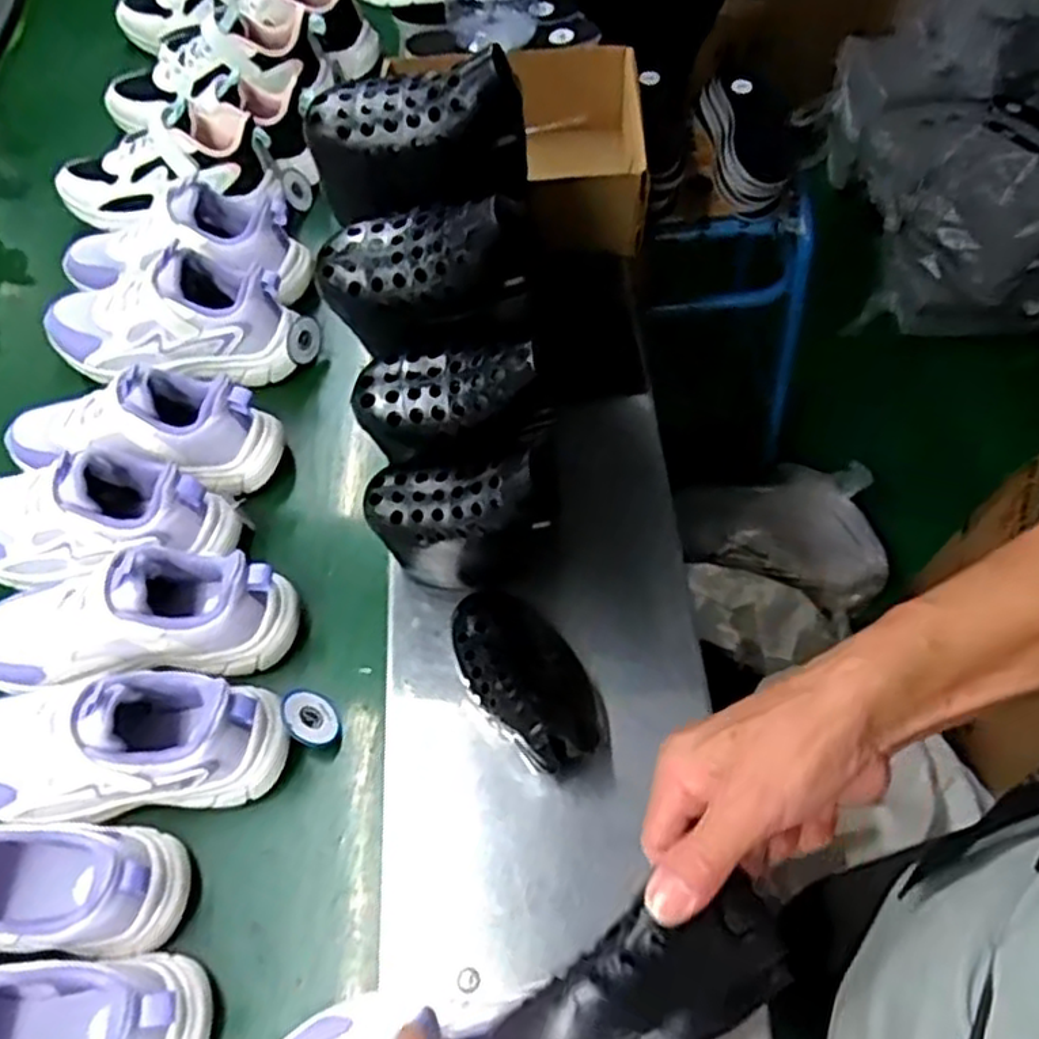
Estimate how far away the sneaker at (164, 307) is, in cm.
79.4
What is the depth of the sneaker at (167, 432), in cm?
73.0
